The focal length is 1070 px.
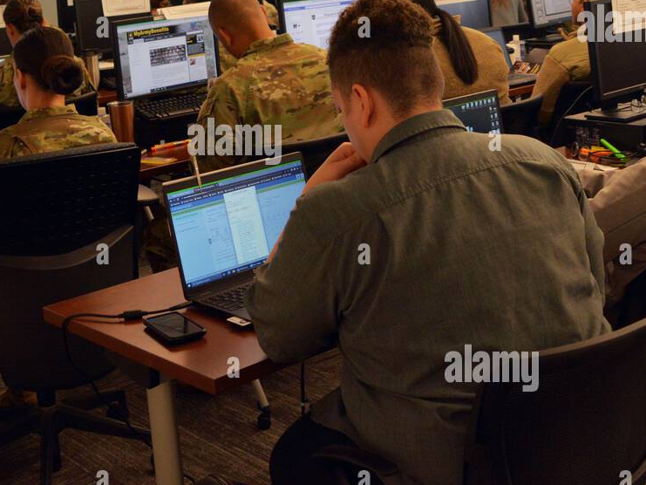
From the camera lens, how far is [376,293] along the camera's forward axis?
160 centimetres

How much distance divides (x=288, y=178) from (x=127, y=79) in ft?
8.89

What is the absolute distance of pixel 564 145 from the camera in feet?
12.2

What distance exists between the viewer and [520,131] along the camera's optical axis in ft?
11.0

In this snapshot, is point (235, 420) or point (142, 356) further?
point (235, 420)

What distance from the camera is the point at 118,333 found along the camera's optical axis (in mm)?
2095

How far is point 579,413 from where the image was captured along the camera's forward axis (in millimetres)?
1632

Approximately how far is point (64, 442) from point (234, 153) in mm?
1048

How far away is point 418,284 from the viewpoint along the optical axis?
158 cm

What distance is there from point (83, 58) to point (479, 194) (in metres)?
4.96

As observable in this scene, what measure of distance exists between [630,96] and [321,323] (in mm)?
2464

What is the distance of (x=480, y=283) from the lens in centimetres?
159

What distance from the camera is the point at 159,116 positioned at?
15.7 feet

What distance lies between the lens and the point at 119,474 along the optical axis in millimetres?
2957

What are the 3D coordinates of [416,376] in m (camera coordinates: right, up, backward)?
(0.14, -0.20, -1.62)

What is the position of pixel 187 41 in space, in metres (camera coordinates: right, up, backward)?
(-0.65, 0.97, -5.07)

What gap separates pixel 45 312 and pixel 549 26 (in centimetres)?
510

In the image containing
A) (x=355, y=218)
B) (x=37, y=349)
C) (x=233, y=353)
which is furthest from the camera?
(x=37, y=349)

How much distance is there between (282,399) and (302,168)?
4.02 feet

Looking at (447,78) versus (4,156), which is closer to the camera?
(4,156)

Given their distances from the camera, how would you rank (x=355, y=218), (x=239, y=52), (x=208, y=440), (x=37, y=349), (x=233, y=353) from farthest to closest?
1. (x=239, y=52)
2. (x=208, y=440)
3. (x=37, y=349)
4. (x=233, y=353)
5. (x=355, y=218)

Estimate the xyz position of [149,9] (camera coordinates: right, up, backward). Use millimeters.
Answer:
(-1053, 1419, -6365)

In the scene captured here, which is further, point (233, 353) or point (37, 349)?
point (37, 349)
